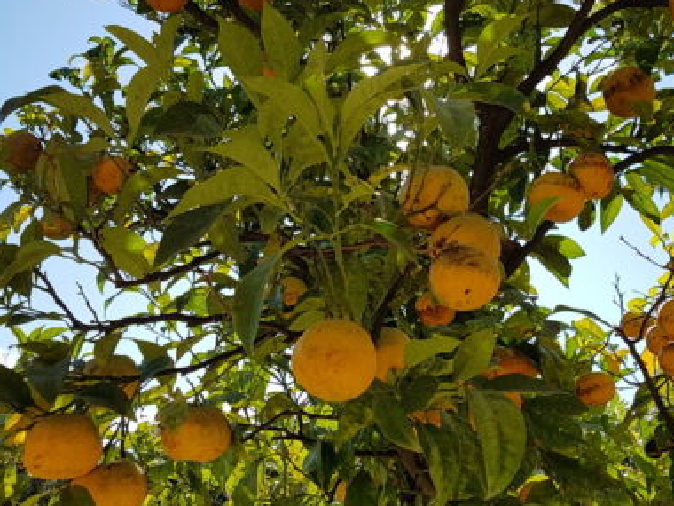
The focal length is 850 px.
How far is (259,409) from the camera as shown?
160cm

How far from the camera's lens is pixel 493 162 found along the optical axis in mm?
1247

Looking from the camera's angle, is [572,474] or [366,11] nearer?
[572,474]

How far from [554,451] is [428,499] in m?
0.25

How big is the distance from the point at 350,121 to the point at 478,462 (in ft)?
1.13

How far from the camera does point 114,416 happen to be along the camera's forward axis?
36.8 inches

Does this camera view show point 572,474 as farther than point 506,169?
No

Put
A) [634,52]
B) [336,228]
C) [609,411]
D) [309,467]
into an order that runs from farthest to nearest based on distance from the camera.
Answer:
1. [609,411]
2. [634,52]
3. [309,467]
4. [336,228]

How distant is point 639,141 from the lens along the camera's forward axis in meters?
1.28

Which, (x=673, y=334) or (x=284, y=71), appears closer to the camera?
(x=284, y=71)

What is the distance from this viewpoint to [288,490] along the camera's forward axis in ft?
5.59

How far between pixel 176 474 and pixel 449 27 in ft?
3.59

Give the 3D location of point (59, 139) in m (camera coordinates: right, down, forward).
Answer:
(-0.30, -0.12, 0.94)

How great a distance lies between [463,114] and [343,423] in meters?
0.36

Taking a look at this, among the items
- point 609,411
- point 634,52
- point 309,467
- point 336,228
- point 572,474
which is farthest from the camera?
point 609,411

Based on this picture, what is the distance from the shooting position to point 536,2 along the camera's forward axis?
125 cm

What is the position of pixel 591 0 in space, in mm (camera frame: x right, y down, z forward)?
(373, -370, 1195)

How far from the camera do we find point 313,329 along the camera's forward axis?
0.66 metres

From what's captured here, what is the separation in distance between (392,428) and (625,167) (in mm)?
778

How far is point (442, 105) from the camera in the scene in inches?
22.1

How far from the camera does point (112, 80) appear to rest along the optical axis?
61.9 inches

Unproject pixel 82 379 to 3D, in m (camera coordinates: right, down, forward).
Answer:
(-0.22, 0.11, 0.77)

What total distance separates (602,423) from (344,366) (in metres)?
0.62
